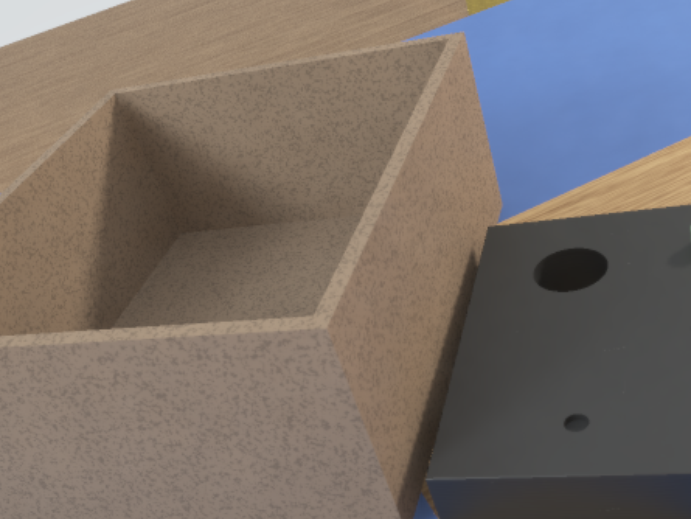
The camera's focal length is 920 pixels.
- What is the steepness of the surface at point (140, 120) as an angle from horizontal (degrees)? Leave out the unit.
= 90
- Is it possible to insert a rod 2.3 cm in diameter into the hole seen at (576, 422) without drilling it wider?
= no
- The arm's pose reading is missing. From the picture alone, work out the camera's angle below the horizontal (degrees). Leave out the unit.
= 30
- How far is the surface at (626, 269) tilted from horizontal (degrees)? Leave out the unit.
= 0
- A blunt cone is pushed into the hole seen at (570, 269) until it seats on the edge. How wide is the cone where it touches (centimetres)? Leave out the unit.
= 4.3
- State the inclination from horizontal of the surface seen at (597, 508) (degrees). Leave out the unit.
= 90
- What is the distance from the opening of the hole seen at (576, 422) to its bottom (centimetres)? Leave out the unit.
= 0.4
